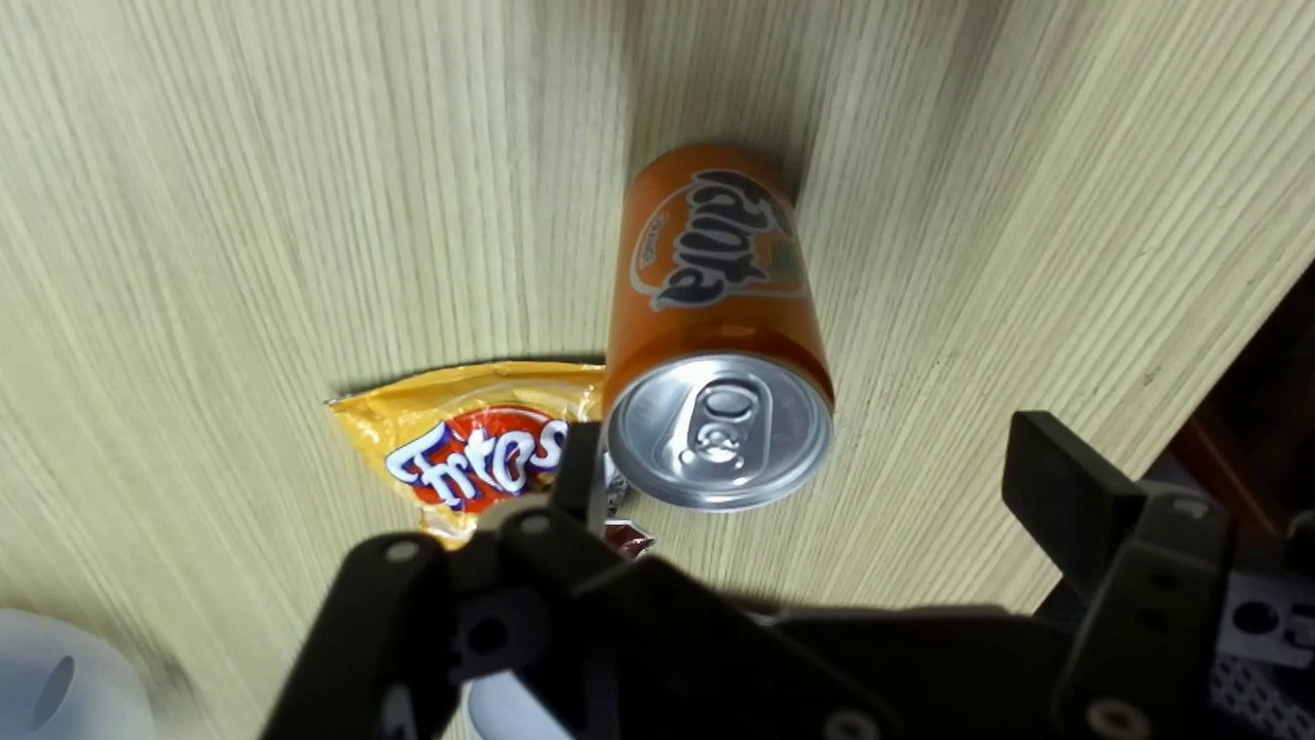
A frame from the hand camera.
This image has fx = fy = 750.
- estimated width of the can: 0.05 metres
